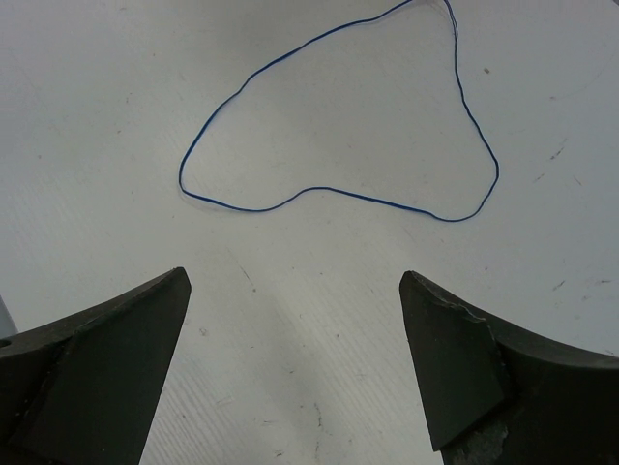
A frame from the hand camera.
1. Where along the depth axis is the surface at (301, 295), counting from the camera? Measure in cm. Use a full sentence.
Relative to the camera, the surface at (301, 295) sits at a depth of 29.5 cm.
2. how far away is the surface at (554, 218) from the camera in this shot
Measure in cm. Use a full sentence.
From where the picture was taken, the surface at (554, 218) is about 34.1 cm away.
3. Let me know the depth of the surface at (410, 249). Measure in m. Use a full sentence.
The surface at (410, 249) sits 0.317 m from the camera.
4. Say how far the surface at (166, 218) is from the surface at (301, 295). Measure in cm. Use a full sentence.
The straight-line distance between the surface at (166, 218) and the surface at (301, 295) is 12.5 cm.
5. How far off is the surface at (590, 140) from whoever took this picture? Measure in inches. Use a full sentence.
The surface at (590, 140) appears at a camera distance of 14.8 in.
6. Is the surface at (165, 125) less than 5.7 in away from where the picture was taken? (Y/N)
N
